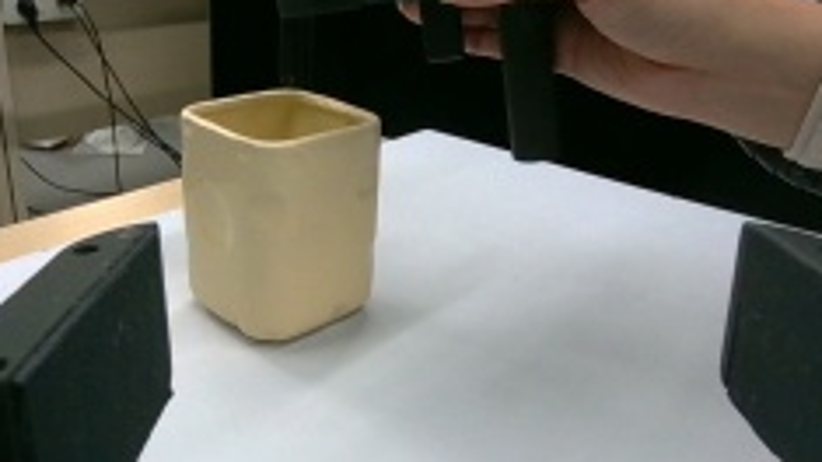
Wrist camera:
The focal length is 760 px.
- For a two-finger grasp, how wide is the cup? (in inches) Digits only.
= 3.8
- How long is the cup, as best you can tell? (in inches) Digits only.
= 5.5
